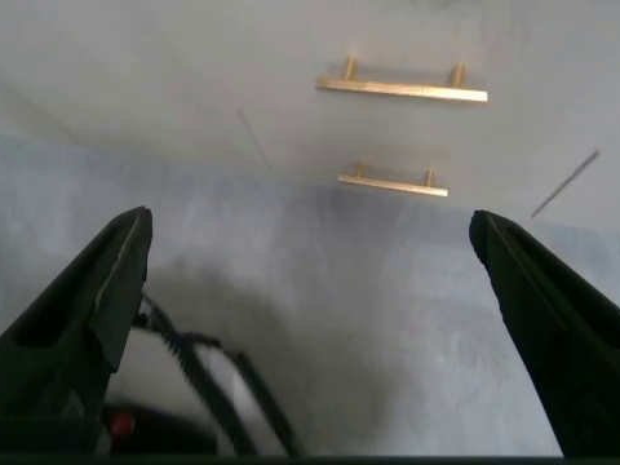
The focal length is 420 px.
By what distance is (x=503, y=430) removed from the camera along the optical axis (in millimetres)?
691

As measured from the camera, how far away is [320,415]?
0.737 metres

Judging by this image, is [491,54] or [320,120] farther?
[320,120]

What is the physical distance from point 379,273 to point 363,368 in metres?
0.174

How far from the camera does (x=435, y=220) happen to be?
2.648 feet

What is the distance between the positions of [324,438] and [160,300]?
0.406 m

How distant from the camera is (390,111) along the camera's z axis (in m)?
0.449

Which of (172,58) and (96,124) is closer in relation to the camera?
(172,58)

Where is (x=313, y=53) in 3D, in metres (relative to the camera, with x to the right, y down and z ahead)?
(0.003, -0.165, 0.388)

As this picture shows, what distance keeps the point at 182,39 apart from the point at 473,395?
26.75 inches

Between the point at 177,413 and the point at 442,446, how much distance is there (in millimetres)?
433

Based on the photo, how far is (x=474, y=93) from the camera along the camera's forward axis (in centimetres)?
37.3

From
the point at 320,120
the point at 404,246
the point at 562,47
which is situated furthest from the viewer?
the point at 404,246

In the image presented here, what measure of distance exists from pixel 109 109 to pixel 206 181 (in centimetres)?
31.5

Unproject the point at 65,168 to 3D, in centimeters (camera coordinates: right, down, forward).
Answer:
(-58.8, -15.4, 97.3)

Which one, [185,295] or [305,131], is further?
[185,295]

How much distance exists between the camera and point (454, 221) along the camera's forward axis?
0.803 metres

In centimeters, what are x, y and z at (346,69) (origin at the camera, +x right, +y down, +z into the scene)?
(3.4, -15.2, 39.5)

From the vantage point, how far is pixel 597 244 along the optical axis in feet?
2.518

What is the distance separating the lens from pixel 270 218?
84.7cm

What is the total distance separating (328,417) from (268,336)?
176mm

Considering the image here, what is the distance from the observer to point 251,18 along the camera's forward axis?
1.190ft

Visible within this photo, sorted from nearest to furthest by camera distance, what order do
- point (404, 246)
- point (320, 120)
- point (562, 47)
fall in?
1. point (562, 47)
2. point (320, 120)
3. point (404, 246)
